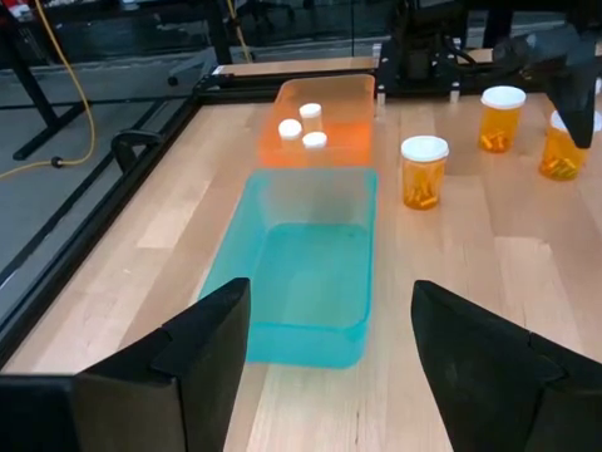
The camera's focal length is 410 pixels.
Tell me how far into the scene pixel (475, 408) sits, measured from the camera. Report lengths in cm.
Close to 7.4cm.
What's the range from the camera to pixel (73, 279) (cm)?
Looks like 43.0cm.
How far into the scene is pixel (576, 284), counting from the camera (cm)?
About 34.6cm.
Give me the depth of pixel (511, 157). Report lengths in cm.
Pixel (511, 157) sits about 48.9cm away.
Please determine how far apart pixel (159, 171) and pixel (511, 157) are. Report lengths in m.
approx 0.458m
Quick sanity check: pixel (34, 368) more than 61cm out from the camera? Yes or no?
no
